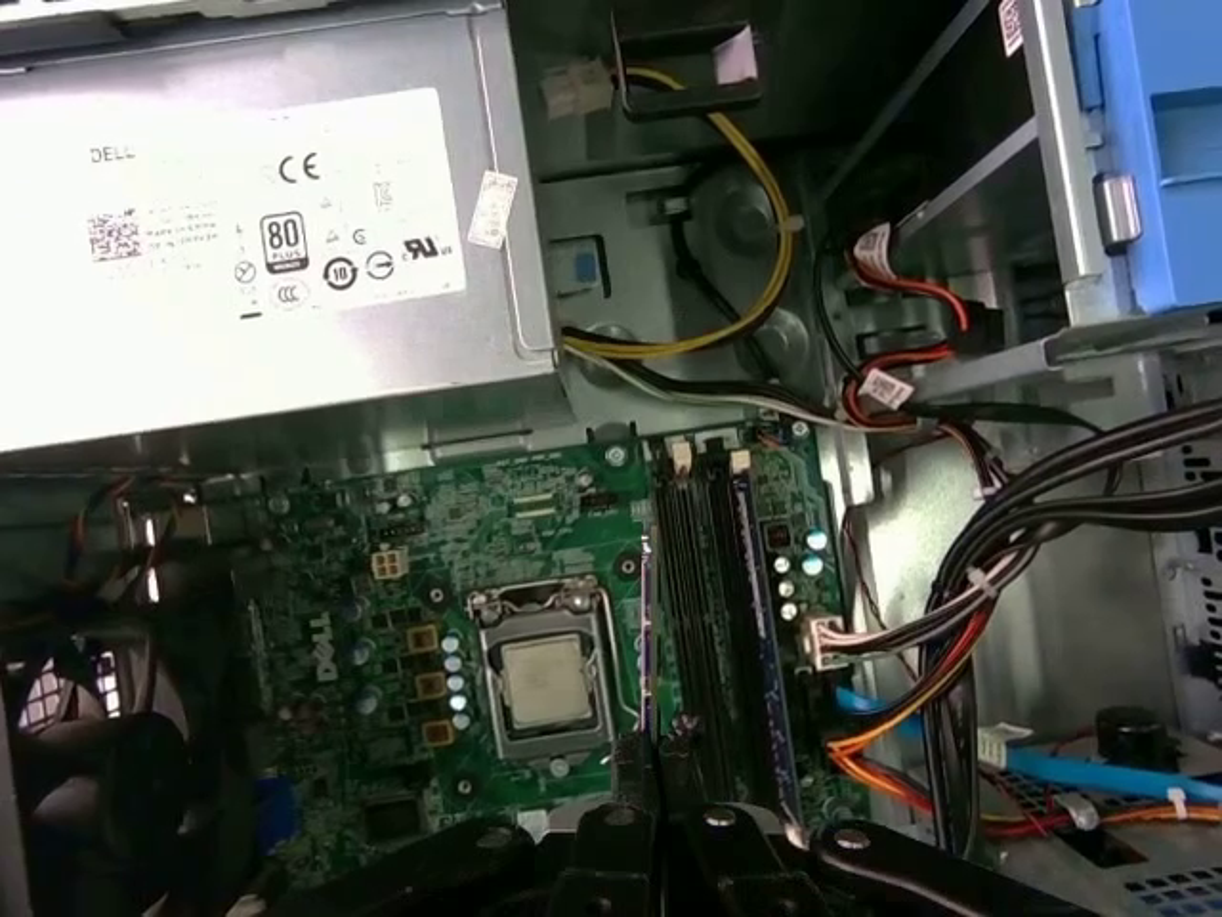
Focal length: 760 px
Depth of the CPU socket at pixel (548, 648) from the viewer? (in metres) 0.287
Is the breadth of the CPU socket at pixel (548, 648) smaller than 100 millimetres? yes
